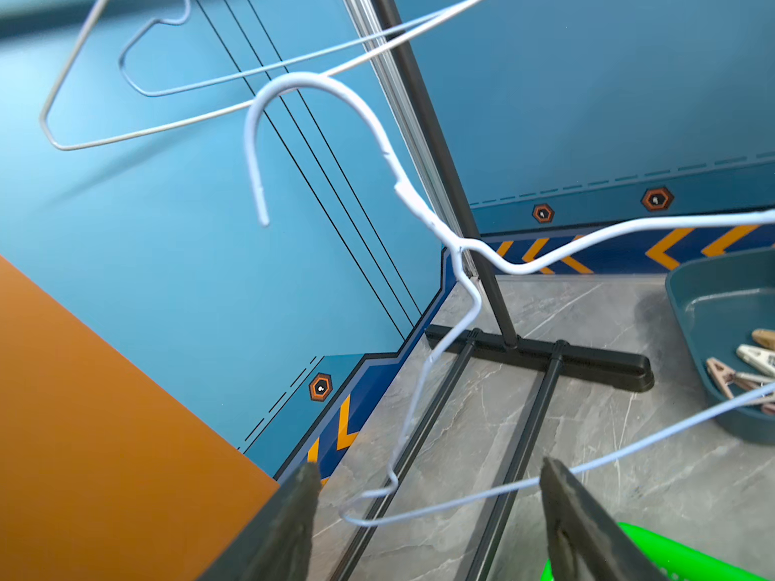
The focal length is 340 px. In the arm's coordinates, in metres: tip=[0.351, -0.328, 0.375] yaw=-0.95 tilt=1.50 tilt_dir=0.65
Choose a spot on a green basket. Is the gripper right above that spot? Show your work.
Green basket: at (702, 574)
Spot straight below the gripper: below the picture
Offset right in the picture ≈ 0.099 m
Offset up in the picture ≈ 0.053 m
Picture right, in the arm's axes = (cos(yaw), sin(yaw)) = (cos(-0.95), sin(-0.95)) = (0.582, -0.813)
Picture up, in the arm's axes = (-sin(yaw), cos(yaw)) = (0.813, 0.582)
Move = offset right × picture right + offset up × picture up = 0.099 × (0.582, -0.813) + 0.053 × (0.813, 0.582) = (0.101, -0.050) m
Target = tip + move = (0.351, -0.328) + (0.101, -0.050) = (0.452, -0.378) m
Length of the move = √(0.101² + (-0.050)²) = 0.113 m
Lined up (within 0.02 m)? 0.113 ≥ 0.02, so no
